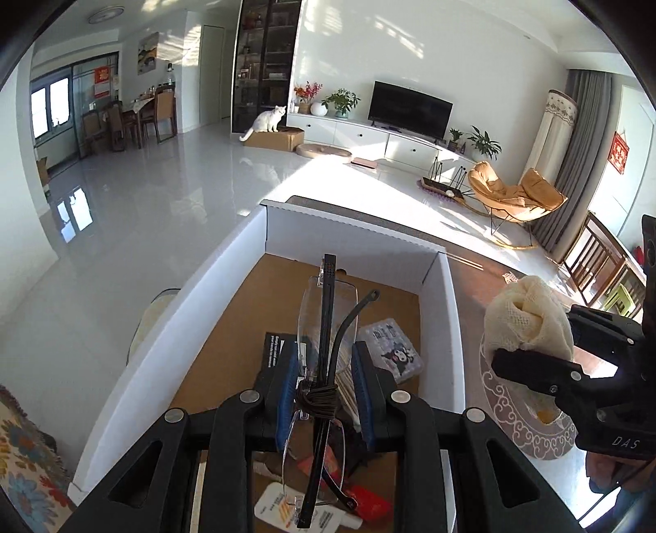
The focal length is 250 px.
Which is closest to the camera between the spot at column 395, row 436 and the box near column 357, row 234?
the spot at column 395, row 436
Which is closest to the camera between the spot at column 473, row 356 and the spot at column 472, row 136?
the spot at column 473, row 356
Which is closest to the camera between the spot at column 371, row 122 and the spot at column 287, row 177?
the spot at column 287, row 177
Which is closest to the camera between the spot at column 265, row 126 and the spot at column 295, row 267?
the spot at column 295, row 267
